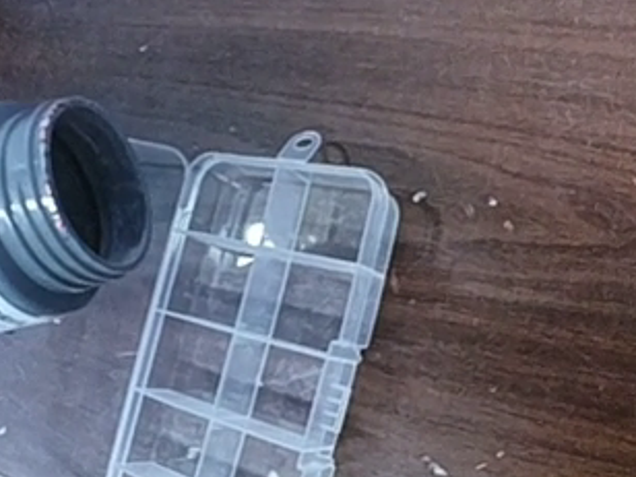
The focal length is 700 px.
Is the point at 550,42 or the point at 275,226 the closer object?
the point at 550,42

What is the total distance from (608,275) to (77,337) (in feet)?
0.584

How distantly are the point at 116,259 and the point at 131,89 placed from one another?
0.133m

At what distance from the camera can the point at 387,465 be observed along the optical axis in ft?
0.604

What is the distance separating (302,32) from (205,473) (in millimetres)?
146

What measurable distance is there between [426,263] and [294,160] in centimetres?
4.9

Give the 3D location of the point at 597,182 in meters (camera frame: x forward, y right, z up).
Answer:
(0.177, 0.075, 0.014)

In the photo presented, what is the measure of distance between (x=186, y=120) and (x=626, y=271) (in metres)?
0.154

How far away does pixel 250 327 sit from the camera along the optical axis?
0.683 feet

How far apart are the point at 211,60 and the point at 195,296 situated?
8.5 centimetres

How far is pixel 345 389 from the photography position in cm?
18.6

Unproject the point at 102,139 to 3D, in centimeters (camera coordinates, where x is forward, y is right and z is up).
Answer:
(14.7, -4.7, 2.2)

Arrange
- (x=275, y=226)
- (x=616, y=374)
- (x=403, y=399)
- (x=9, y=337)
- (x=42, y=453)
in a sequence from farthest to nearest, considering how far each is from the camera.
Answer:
1. (x=9, y=337)
2. (x=42, y=453)
3. (x=275, y=226)
4. (x=403, y=399)
5. (x=616, y=374)

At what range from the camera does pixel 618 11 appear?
182mm

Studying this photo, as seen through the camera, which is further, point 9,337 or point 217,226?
point 9,337

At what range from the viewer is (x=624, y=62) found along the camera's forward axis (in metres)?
0.179

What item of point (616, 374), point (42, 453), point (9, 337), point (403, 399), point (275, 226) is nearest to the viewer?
point (616, 374)

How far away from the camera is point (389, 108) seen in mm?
209

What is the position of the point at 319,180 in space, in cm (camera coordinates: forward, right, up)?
(20.3, 0.0, 1.7)

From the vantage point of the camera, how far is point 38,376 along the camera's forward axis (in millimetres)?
246

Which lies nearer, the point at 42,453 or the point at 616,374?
the point at 616,374

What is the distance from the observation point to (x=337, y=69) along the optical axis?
22.0 centimetres

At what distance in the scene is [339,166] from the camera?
8.38 inches
